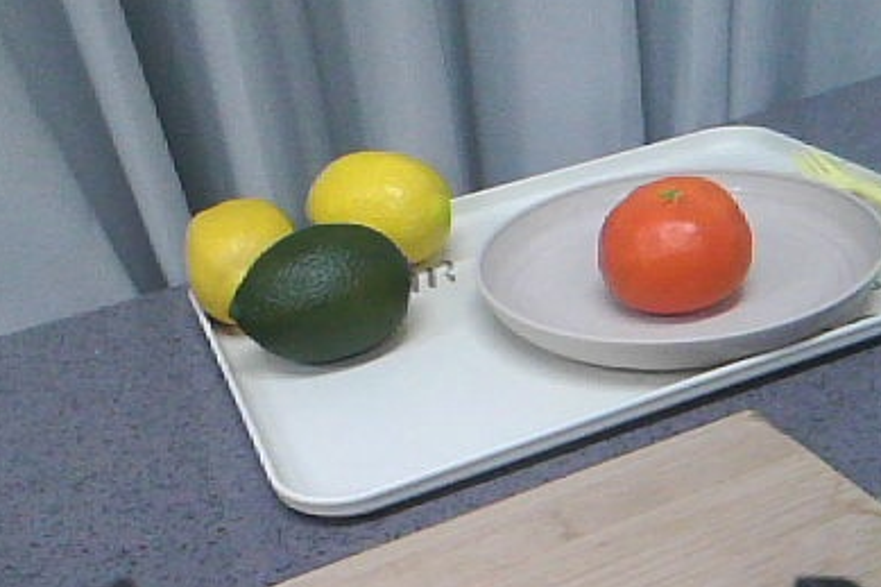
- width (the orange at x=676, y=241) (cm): 6.7
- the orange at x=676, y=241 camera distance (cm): 49.9
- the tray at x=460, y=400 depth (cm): 49.7
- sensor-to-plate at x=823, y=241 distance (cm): 57.6
